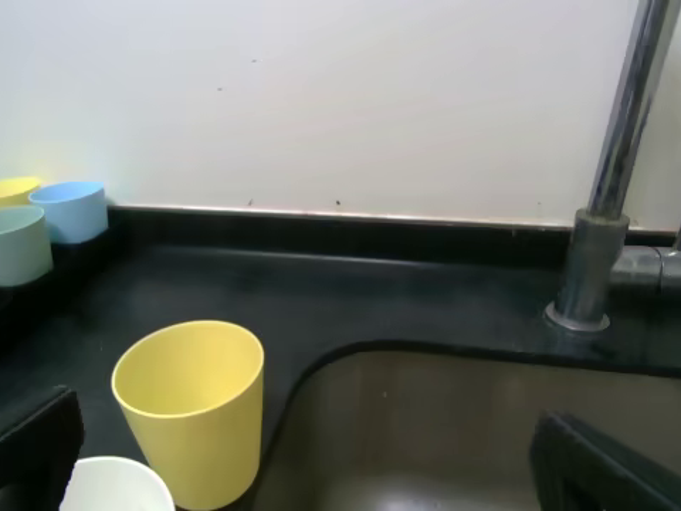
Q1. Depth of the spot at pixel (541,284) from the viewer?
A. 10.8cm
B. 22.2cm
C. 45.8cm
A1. C. 45.8cm

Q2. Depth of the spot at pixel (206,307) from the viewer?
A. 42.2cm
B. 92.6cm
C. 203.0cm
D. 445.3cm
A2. A. 42.2cm

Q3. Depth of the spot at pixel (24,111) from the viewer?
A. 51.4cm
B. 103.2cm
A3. A. 51.4cm

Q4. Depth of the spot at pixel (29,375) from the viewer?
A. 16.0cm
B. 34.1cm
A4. B. 34.1cm

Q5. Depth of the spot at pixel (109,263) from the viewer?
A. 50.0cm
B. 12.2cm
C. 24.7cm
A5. A. 50.0cm

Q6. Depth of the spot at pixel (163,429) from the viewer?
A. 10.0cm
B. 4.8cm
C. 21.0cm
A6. C. 21.0cm

